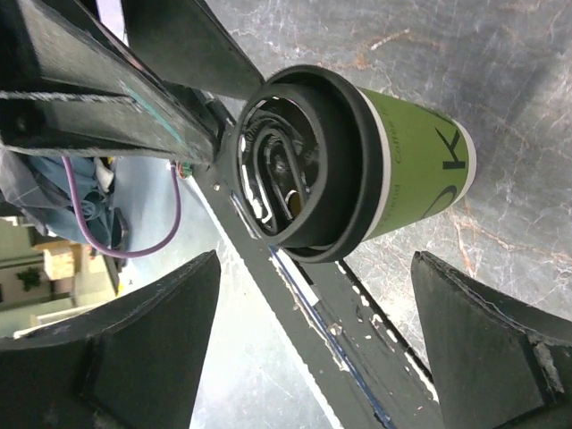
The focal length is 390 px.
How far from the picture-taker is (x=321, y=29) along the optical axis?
31.4 cm

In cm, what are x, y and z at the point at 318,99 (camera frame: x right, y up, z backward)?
(1.3, 4.4, -14.8)

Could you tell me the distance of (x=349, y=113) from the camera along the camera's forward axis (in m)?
0.149

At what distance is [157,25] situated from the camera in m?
0.201

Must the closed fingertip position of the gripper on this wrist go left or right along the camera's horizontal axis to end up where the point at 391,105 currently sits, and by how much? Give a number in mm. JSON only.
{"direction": "right", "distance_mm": 36}

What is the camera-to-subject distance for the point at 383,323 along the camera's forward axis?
0.955 ft

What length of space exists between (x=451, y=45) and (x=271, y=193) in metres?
0.153

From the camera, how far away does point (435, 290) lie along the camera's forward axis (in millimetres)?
114

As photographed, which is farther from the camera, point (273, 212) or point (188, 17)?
point (188, 17)

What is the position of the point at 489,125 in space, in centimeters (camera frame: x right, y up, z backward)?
(11.6, 5.1, -21.1)

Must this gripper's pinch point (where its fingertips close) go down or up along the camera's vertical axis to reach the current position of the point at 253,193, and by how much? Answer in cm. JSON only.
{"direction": "up", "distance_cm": 2.6}

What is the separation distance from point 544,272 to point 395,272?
0.335ft

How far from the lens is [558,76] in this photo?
0.181 metres

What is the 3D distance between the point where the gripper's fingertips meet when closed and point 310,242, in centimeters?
1.2

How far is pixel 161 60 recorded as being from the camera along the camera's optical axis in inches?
8.35

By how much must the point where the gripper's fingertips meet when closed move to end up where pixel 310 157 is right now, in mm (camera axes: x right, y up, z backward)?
(-1, 40, -6)

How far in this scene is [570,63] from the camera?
6.93 inches

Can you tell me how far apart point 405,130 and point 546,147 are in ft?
0.288

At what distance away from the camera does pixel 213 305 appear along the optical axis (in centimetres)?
14.2

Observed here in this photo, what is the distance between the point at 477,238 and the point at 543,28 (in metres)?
0.117

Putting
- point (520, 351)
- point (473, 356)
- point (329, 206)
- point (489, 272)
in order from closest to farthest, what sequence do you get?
point (520, 351)
point (473, 356)
point (329, 206)
point (489, 272)

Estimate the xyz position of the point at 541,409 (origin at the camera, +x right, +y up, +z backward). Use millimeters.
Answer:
(42, -32, -60)

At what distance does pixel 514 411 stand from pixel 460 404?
2.9 cm

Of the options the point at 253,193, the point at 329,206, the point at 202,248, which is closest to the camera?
the point at 329,206

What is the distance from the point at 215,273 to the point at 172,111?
2.48 inches

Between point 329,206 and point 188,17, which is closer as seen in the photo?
point 329,206

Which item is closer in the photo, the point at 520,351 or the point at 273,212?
the point at 520,351
